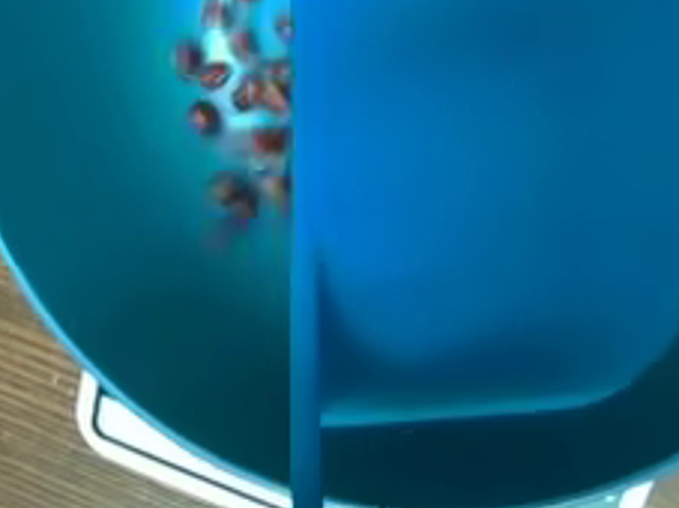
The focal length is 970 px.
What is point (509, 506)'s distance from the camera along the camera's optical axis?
6.25 inches

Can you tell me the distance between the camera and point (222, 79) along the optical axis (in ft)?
0.726

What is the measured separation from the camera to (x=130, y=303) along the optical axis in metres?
0.190

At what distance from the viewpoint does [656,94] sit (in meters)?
0.192

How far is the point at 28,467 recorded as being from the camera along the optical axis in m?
0.306

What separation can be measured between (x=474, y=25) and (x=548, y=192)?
36mm

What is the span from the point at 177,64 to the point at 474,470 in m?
0.113

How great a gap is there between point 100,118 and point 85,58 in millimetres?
13

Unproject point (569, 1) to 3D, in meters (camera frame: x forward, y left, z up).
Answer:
(0.191, -0.046, 0.050)

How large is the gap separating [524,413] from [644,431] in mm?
31

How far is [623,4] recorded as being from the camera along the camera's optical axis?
0.191 metres

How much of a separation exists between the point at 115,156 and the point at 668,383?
0.391ft

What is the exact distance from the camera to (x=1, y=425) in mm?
306

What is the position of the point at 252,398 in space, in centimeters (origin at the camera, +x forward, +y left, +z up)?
(18.8, 1.7, -2.8)

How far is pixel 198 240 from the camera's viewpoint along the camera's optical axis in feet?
0.702

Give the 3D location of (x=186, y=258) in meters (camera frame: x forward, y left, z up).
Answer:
(0.210, 0.033, -0.001)

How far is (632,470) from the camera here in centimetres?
15.4
